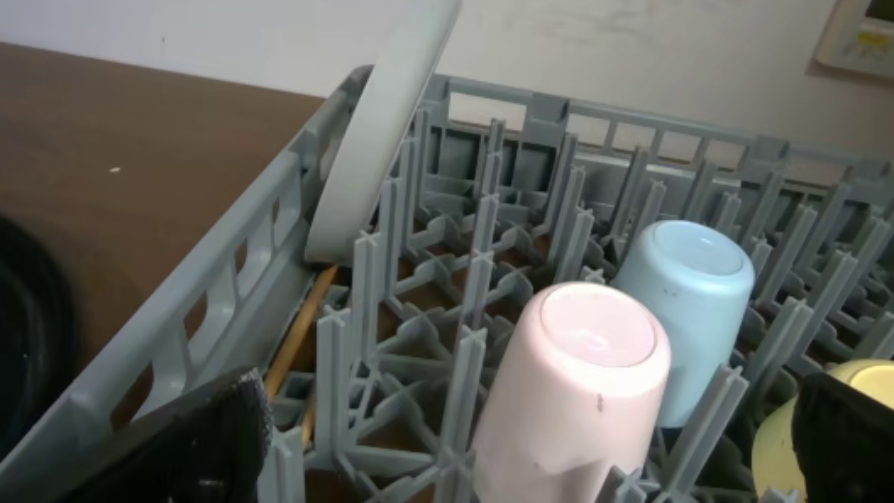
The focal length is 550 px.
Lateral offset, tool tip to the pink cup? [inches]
right by 0.5in

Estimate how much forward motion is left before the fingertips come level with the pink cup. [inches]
2.6in

